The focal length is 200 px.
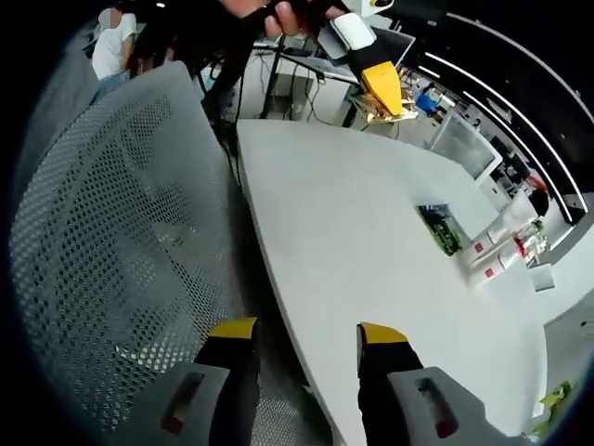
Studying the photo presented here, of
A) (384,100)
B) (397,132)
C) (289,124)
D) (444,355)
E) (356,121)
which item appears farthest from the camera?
(356,121)

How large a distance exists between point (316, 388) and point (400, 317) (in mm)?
122

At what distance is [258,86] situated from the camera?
1.232 metres

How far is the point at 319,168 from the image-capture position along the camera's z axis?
1.002ft

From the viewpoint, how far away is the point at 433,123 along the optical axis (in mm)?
1820

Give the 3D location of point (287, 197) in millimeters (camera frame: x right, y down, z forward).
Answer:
(-28, -44, 246)

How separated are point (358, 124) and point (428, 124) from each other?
3.323 feet

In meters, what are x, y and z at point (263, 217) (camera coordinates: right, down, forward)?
(-0.052, -0.016, 0.217)

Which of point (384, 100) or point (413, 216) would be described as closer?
point (384, 100)

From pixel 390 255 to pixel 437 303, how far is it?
0.102 metres

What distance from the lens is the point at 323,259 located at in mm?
209

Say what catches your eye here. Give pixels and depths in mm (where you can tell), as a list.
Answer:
- bottles (501,246)
- monitor (464,144): 803 mm

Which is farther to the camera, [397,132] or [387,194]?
[397,132]

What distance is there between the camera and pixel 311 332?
160 millimetres

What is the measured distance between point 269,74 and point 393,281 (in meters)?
1.674

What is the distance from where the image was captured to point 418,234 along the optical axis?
28.8 cm

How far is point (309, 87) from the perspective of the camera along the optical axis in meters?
1.404

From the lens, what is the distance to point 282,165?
282 millimetres
